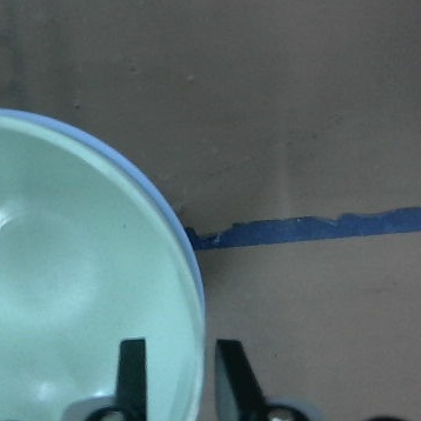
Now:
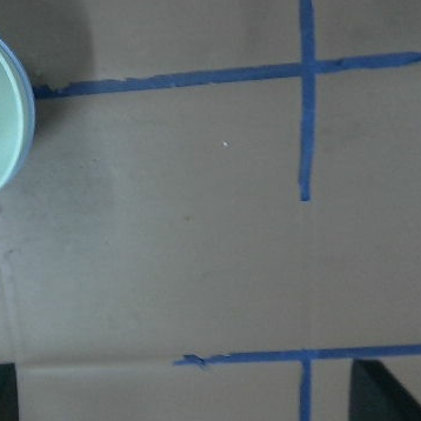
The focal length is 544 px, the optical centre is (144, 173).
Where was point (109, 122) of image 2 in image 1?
[308, 292]
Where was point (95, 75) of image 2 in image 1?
[282, 211]
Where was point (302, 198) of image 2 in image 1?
out of view
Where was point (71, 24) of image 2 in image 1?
[240, 120]
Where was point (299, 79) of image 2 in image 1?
out of view
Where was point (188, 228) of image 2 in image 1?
out of view
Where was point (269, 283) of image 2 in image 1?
out of view
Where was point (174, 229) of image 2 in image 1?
out of view
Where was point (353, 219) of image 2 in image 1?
out of view
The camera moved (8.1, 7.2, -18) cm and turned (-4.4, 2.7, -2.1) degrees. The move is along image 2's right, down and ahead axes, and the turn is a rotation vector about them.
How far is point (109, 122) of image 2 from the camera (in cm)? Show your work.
Same point in image 1: (308, 292)
Lens distortion: small
Corrected for the turn = (308, 292) rotated by (4.4, -2.7, 2.1) degrees = (275, 253)
Disparity in x = 275 − 109 = 166 px
Pixels from centre = 275 − 144 = 131 px
Depth = (focal length × move right − pixels from centre × move ahead) ÷ disparity = (544 × 8.1 − 131 × (-18)) ÷ 166 = (4406.4 − (-2358)) ÷ 166 = 6764.4 ÷ 166 = 40.7 cm
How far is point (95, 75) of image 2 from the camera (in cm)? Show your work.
Same point in image 1: (282, 211)
Lens distortion: small
Corrected for the turn = (282, 211) rotated by (4.4, -2.7, 2.1) degrees = (254, 173)
Disparity in x = 254 − 95 = 159 px
Pixels from centre = 254 − 144 = 110 px
Depth = (focal length × move right − pixels from centre × move ahead) ÷ disparity = (544 × 8.1 − 110 × (-18)) ÷ 159 = (4406.4 − (-1980)) ÷ 159 = 6386.4 ÷ 159 = 40.2 cm
